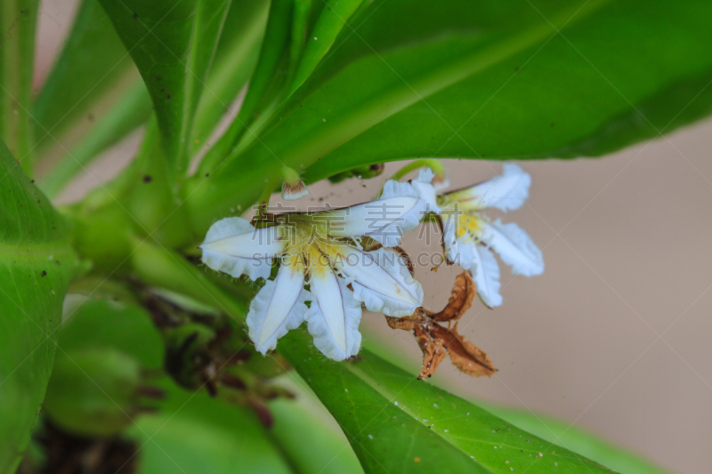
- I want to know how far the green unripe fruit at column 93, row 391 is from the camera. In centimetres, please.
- About 8.5 cm
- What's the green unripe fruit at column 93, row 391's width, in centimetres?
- About 1.1 cm
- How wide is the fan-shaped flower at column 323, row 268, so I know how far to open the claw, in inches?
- About 0.7 in
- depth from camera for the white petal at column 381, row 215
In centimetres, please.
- About 6.5 cm
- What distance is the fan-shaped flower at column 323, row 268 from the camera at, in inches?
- About 2.7 in
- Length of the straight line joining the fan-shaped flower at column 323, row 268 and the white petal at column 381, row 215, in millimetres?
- About 8 mm
